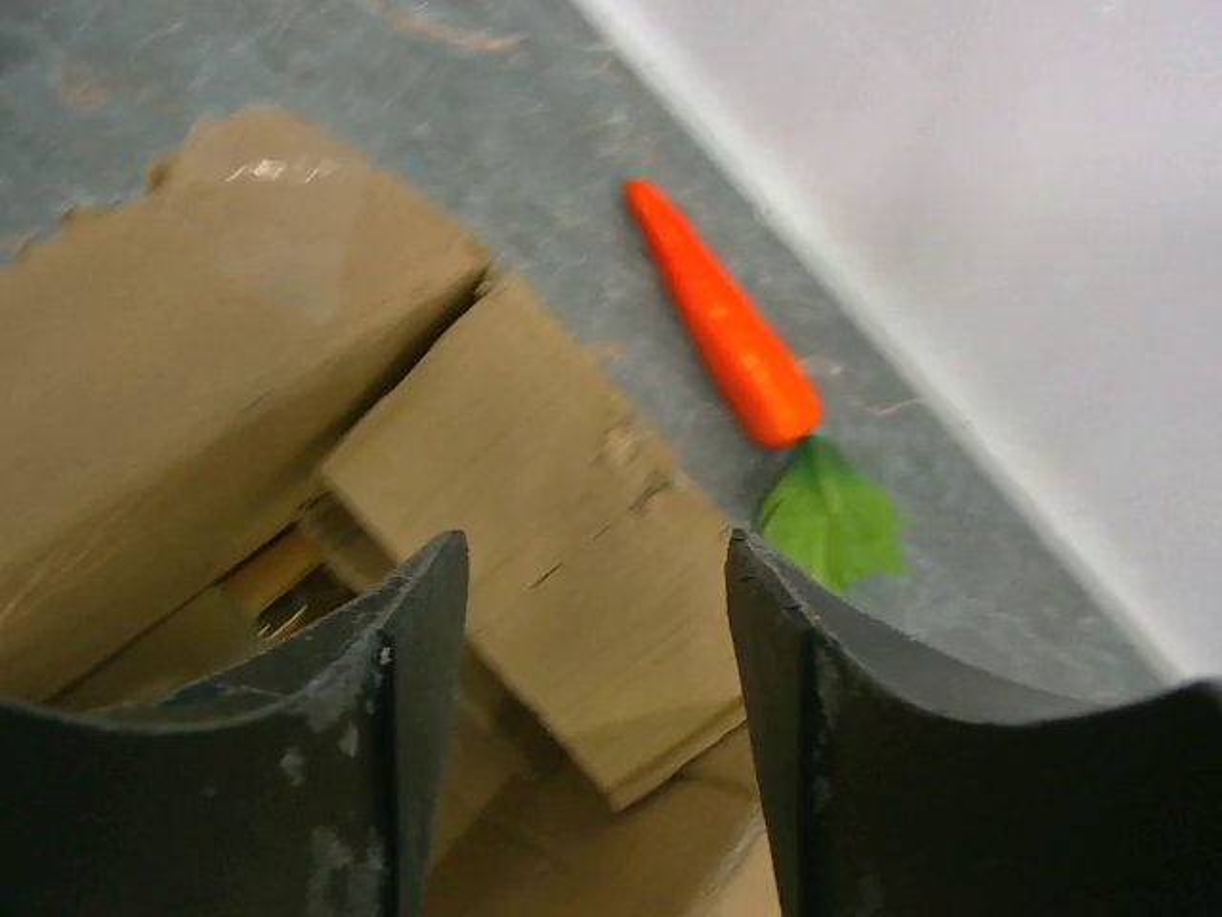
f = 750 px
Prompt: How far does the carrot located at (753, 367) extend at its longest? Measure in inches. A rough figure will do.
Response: 7 inches

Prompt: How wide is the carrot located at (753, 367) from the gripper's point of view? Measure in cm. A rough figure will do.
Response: 4 centimeters

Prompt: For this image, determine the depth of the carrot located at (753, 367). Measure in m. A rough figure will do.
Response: 0.41 meters

